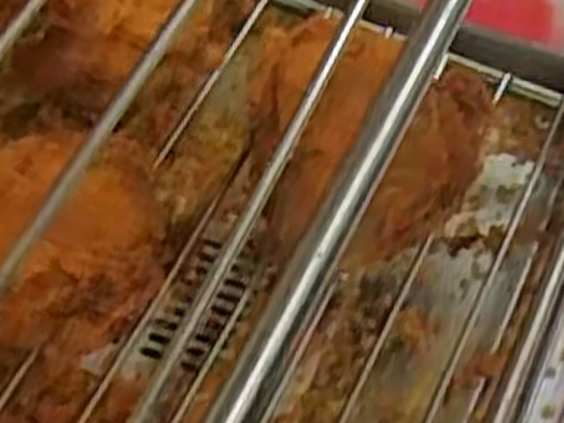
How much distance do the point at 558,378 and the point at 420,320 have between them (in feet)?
0.179

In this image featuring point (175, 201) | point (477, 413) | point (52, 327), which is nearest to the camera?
point (52, 327)

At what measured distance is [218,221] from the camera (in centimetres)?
44.6

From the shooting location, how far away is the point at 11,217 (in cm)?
34.1

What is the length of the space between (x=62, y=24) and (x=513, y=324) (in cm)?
19.0

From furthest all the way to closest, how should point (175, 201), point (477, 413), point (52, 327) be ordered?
1. point (175, 201)
2. point (477, 413)
3. point (52, 327)

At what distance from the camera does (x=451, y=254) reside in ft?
1.409

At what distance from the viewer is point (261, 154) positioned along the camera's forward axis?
0.377m

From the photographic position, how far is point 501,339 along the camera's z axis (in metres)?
0.411

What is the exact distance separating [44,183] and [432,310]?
0.486 ft

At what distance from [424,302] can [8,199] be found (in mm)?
155

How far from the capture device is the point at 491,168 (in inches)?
17.64

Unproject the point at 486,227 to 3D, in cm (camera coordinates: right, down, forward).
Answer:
(7.9, 0.6, 43.2)

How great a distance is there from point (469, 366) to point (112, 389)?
126 mm

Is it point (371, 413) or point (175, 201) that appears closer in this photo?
point (371, 413)

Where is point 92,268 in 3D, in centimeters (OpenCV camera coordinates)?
(-5.6, 1.7, 34.7)

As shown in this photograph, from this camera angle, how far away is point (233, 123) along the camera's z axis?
469 mm

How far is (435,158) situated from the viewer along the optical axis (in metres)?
0.368

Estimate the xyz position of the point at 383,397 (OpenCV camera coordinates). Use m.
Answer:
(0.036, 0.066, 0.401)

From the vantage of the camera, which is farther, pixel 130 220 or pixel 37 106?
pixel 37 106

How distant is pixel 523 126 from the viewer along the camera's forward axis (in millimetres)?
460

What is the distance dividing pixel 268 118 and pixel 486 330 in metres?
0.116

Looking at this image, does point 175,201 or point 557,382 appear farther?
point 175,201
